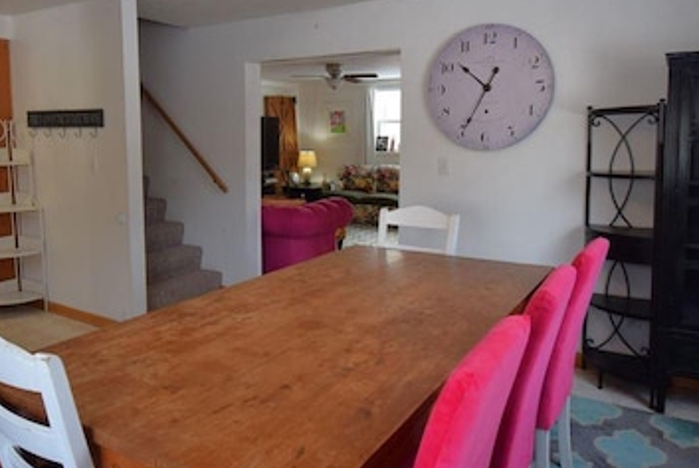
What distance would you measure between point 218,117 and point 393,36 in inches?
65.7

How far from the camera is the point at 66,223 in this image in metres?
4.12

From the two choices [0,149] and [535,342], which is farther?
[0,149]

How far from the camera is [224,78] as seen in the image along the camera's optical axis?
14.8 feet

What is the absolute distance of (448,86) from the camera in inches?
141

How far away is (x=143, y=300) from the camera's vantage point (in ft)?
12.9

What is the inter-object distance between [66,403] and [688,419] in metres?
2.89

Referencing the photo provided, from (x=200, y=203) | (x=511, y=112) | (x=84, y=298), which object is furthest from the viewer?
(x=200, y=203)

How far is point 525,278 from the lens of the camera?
2359 mm

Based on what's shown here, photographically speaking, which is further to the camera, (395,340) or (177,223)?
(177,223)

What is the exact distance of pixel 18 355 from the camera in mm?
1013

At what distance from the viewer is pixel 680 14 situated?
2.99 meters

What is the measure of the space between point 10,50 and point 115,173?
4.96ft

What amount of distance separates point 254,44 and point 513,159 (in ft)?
7.22

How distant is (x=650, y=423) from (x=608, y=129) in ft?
4.97

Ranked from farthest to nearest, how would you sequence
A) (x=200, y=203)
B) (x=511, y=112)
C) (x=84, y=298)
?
(x=200, y=203) → (x=84, y=298) → (x=511, y=112)

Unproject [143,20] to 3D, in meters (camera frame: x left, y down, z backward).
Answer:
(1.79, -1.85, -4.66)

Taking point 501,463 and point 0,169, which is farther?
point 0,169

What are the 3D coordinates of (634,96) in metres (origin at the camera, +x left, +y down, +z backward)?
(-1.54, -0.76, -3.14)

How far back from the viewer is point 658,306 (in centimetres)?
287

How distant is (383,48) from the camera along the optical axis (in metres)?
3.83

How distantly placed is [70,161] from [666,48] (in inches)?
152

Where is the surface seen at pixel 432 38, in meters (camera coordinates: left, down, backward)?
(-0.53, -1.26, -3.61)
